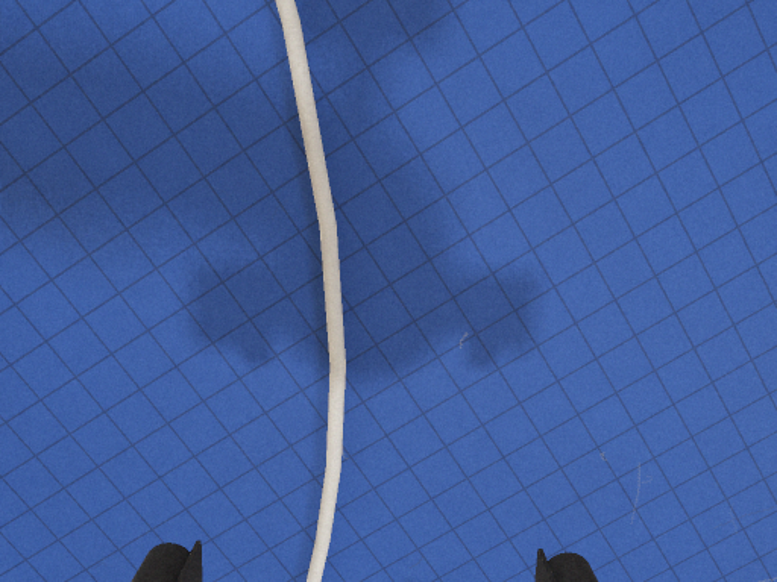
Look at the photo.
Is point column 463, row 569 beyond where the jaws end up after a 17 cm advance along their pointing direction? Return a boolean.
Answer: False
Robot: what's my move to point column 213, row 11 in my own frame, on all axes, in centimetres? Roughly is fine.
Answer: 5 cm left; 13 cm up; 10 cm forward.
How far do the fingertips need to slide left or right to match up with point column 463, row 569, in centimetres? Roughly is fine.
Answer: 4 cm right.
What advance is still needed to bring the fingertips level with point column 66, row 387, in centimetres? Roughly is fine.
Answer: Roughly 10 cm.
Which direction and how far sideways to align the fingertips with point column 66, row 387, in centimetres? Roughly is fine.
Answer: 11 cm left.
